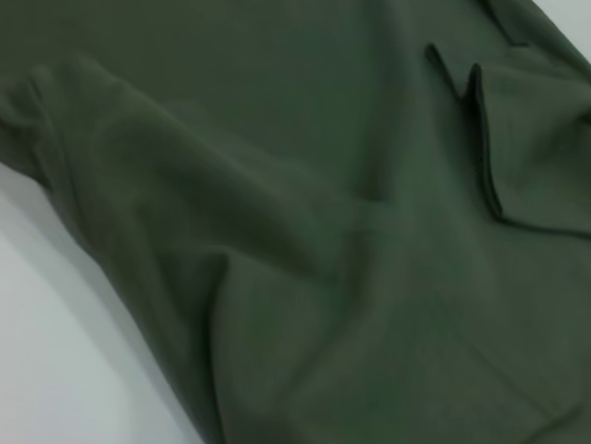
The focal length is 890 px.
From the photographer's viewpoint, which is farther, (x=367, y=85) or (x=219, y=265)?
(x=367, y=85)

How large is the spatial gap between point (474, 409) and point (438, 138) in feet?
0.581

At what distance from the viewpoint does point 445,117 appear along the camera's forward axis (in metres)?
0.449

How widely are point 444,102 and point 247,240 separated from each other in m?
0.219

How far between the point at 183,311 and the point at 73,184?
4.7cm

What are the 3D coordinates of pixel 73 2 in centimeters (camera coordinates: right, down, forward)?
(-9.4, -9.3, 38.4)

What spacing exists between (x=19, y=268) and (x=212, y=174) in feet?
0.219

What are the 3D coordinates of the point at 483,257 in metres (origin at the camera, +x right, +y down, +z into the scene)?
(0.075, 0.014, 0.356)

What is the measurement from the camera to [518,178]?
16.50 inches

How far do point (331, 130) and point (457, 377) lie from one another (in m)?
0.141

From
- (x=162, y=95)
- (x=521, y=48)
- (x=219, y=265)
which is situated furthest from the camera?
(x=521, y=48)

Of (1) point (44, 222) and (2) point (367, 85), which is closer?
(1) point (44, 222)

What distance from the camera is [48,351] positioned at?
22.9cm

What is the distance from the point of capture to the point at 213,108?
14.21 inches

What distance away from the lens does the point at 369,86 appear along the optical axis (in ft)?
1.439

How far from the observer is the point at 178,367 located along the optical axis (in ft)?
0.796

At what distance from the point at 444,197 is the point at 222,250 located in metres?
0.142

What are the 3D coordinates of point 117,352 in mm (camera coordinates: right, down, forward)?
(-48, 36, 239)

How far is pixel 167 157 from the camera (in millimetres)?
277

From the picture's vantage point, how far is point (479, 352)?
0.302 m

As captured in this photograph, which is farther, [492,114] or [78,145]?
[492,114]

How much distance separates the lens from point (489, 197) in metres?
0.397

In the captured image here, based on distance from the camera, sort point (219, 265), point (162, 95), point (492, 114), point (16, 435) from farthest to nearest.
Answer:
point (492, 114) > point (162, 95) > point (219, 265) > point (16, 435)
